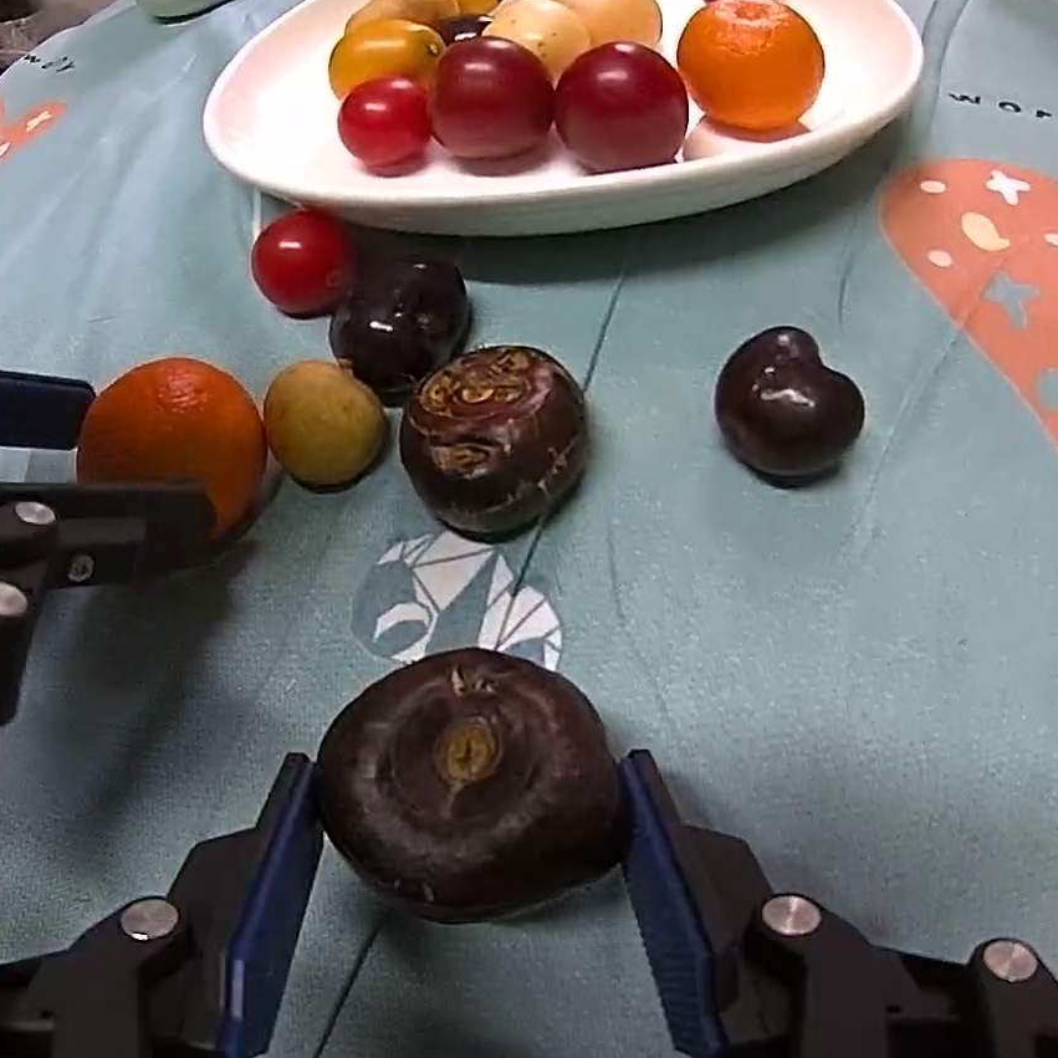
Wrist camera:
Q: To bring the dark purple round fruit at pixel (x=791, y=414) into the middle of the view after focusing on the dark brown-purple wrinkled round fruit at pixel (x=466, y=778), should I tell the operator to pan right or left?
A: Right.
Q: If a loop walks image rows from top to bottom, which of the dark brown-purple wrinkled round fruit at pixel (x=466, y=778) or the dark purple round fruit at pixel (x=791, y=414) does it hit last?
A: The dark brown-purple wrinkled round fruit.
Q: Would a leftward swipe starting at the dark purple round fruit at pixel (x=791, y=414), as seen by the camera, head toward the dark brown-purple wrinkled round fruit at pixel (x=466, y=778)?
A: Yes.
